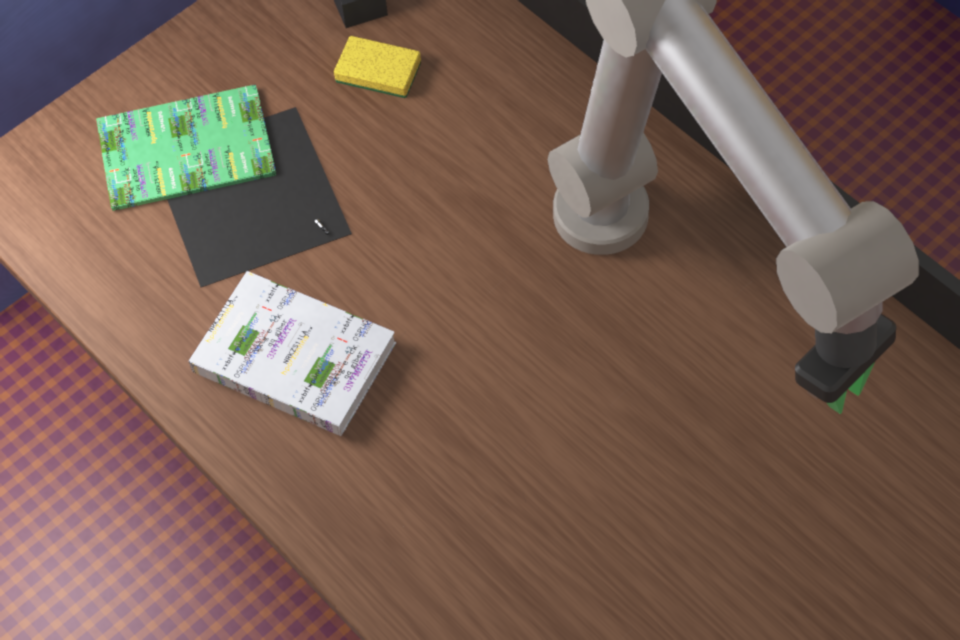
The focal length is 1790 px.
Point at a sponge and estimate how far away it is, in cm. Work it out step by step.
Position in the image: (377, 67)
Edge pixels: (340, 58), (415, 75)
Size in the image = √((415 − 340)² + (75 − 58)²) = 77 px
Real size ≈ 12.0 cm
Depth = focal length × real size / size in the image = 1790 × 12.0 / 77 = 279.0 cm
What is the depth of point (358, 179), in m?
2.642
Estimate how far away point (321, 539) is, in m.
2.350
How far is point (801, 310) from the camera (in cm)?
198.4
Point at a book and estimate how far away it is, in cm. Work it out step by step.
Position in the image: (184, 147)
Edge pixels: (104, 164), (265, 129)
Size in the image = √((265 − 104)² + (164 − 129)²) = 165 px
Real size ≈ 24.4 cm
Depth = focal length × real size / size in the image = 1790 × 24.4 / 165 = 264.7 cm
